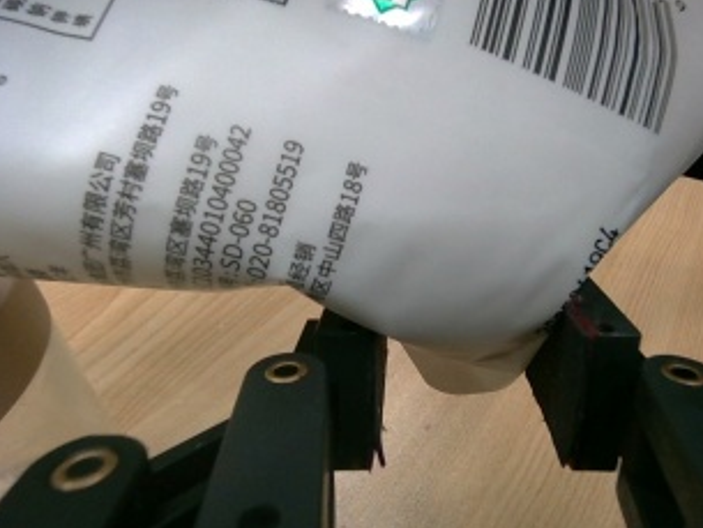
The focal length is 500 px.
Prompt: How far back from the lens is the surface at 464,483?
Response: I'd estimate 0.156 m.

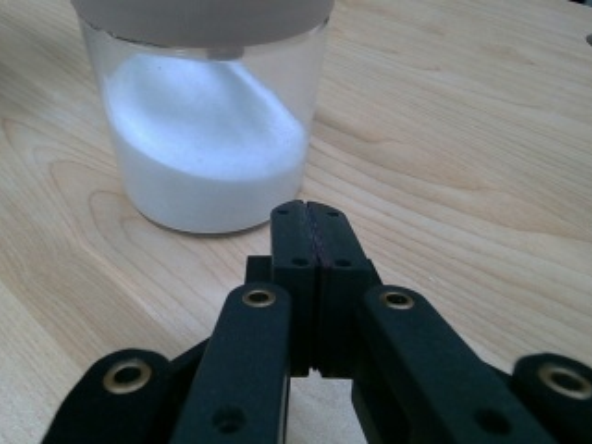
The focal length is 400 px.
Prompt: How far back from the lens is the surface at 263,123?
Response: I'd estimate 0.120 m.

